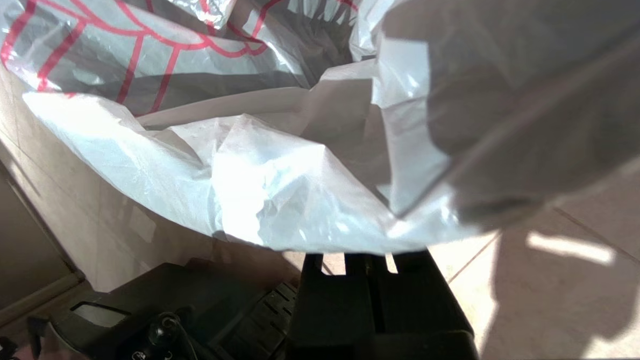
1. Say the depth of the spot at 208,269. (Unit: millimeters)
The camera is 617 millimeters from the spot at 208,269.
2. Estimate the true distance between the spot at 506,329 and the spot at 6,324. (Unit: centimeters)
Around 107 centimeters.
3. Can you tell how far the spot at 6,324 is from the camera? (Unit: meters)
0.83 meters or so.
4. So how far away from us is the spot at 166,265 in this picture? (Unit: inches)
Around 24 inches.
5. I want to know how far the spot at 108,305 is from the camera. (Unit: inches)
Estimated at 17 inches.
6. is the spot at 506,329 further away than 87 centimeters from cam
No.
